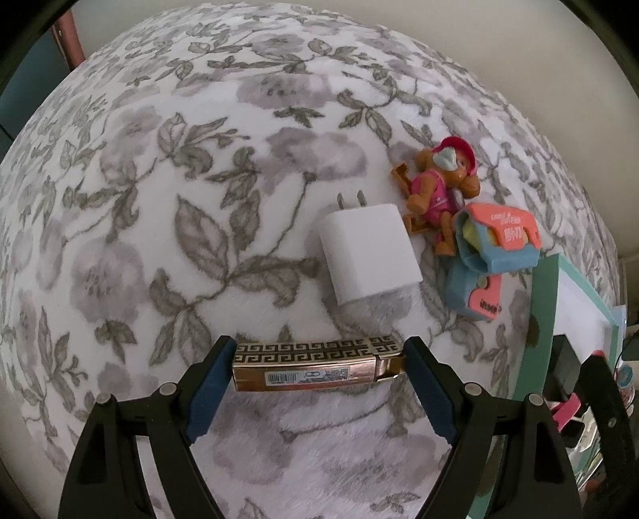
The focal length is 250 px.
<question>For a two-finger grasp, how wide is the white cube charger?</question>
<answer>It's about 0.041 m across.</answer>
